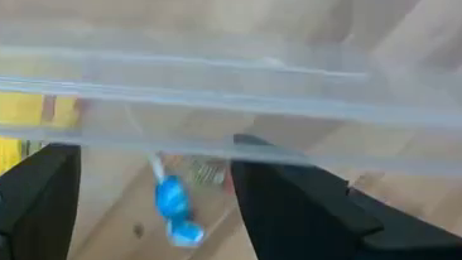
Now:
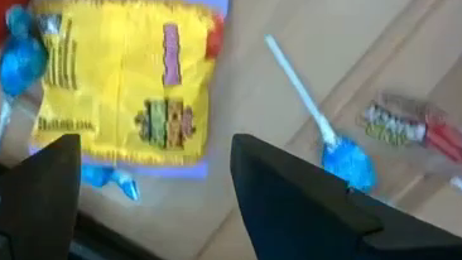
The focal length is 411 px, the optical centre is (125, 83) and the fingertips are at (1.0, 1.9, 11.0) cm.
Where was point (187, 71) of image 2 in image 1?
[60, 115]
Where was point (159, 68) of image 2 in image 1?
[40, 112]
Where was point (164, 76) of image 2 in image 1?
[42, 115]
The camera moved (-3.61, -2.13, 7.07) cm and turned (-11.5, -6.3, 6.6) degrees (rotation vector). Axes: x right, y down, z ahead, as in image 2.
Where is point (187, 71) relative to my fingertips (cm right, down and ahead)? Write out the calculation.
In image 1: (60, 115)
Lens distortion: small
Corrected for the turn = (60, 115) rotated by (11.5, 6.3, -6.6) degrees = (105, 37)
Shift in x = 105 - 187 = -82 px
Pixels from centre = 105 - 125 = -20 px
Depth = (focal length * move right - pixels from centre * move ahead) / shift = (411 * (-3.61) - (-20) * 7.07) / (-82) = (-1483.71 - (-141.4)) / (-82) = -1342.31 / (-82) = 16.4 cm
Right of the camera = (x - centre x) * depth / focal length = (187 - 125) * 16.4 / 411 = 2.5 cm
Down from the camera = (y - centre y) * depth / focal length = (71 - 83) * 16.4 / 411 = -0.5 cm
Offset = (right, down, depth) - fingertips = (2.5, -0.5, 16.4) - (1.0, 1.9, 11.0) = (1.5, -2.4, 5.4) cm
Would closing now pinch that exact spot? no
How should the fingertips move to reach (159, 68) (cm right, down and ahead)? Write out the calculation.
In image 1: (40, 112)
Lens distortion: small
Corrected for the turn = (40, 112) rotated by (11.5, 6.3, -6.6) degrees = (85, 36)
Shift in x = 85 - 159 = -74 px
Pixels from centre = 85 - 125 = -40 px
Depth = (focal length * move right - pixels from centre * move ahead) / shift = (411 * (-3.61) - (-40) * 7.07) / (-74) = (-1483.71 - (-282.8)) / (-74) = -1200.91 / (-74) = 16.2 cm
Right of the camera = (x - centre x) * depth / focal length = (159 - 125) * 16.2 / 411 = 1.3 cm
Down from the camera = (y - centre y) * depth / focal length = (68 - 83) * 16.2 / 411 = -0.6 cm
Offset = (right, down, depth) - fingertips = (1.3, -0.6, 16.2) - (1.0, 1.9, 11.0) = (0.3, -2.5, 5.2) cm
Would closing now pinch that exact spot? no
